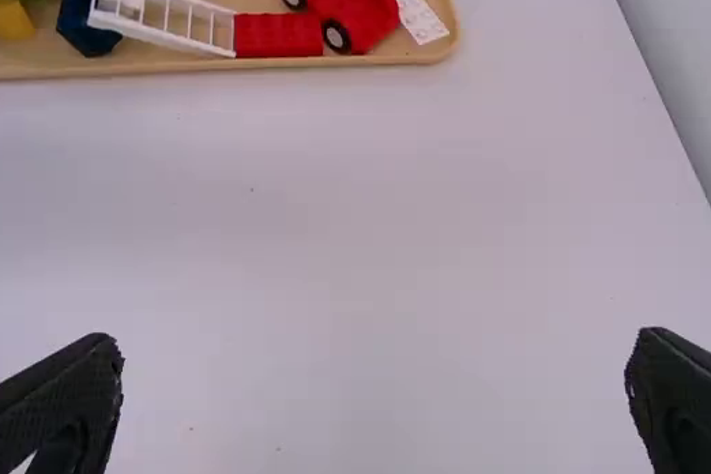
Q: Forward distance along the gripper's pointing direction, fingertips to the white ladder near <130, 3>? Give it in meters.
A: Looks like 0.311 meters.
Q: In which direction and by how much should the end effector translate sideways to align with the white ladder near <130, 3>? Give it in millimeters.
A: Estimate: 173 millimeters to the left.
